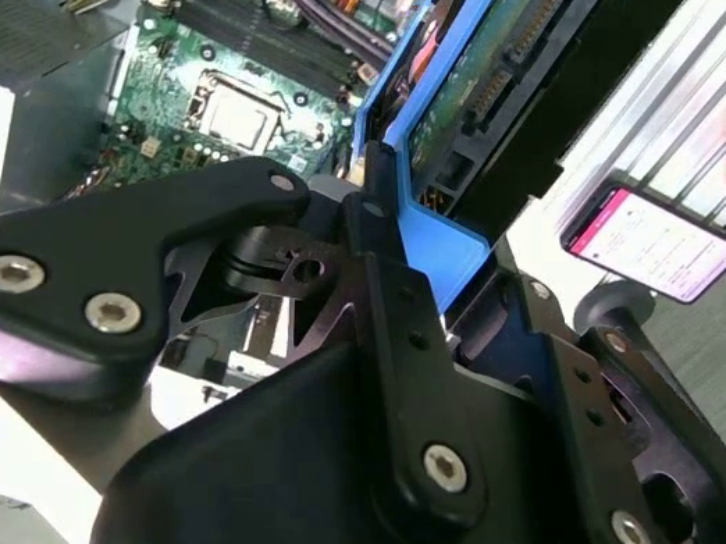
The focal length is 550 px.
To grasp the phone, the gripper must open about 79 mm.
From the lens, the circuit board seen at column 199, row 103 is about 417 mm away.
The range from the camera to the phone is 492 mm.
